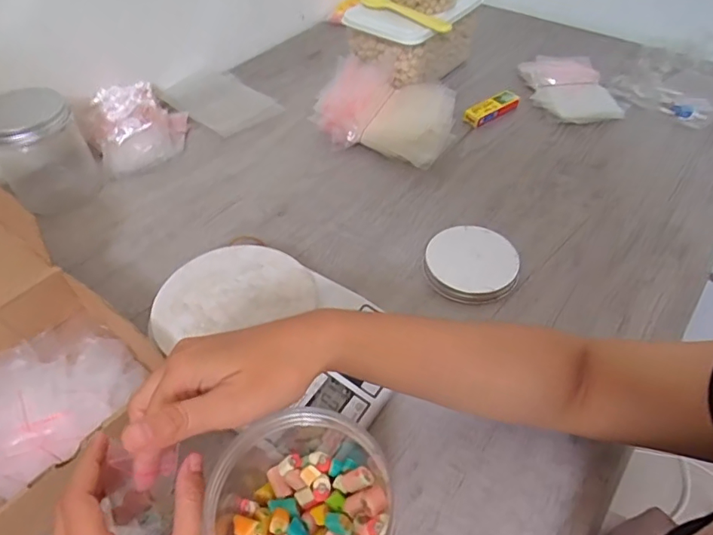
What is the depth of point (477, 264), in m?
0.477
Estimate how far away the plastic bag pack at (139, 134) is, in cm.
62.7
